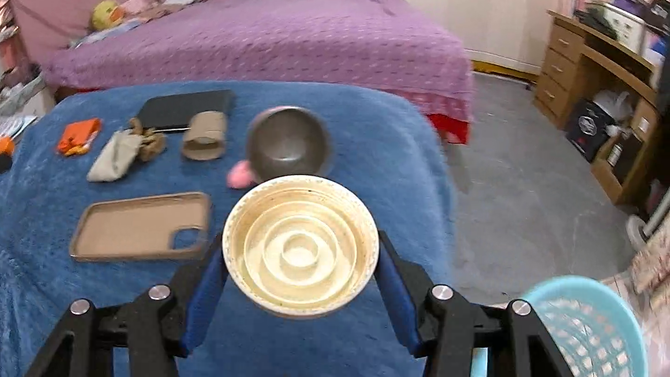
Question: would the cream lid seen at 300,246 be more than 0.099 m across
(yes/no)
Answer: no

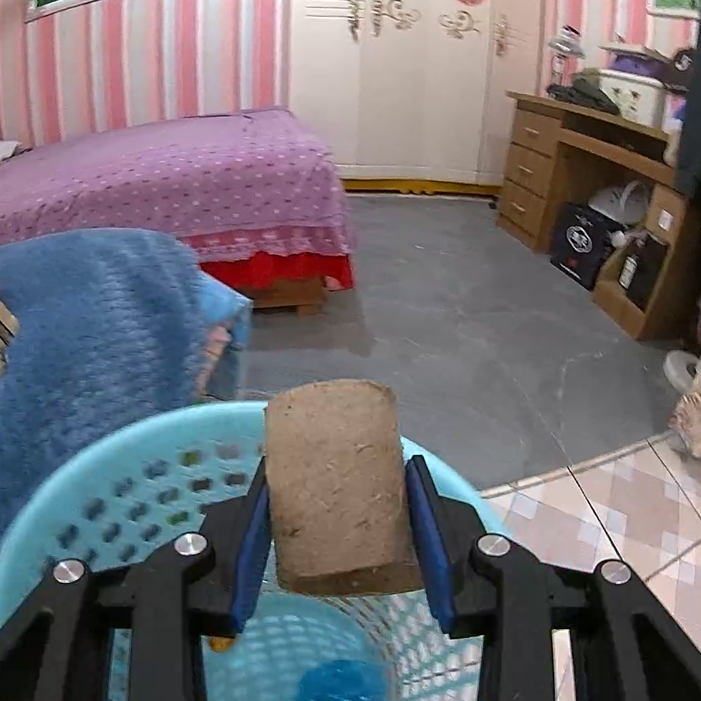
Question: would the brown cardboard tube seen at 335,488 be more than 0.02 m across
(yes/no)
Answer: yes

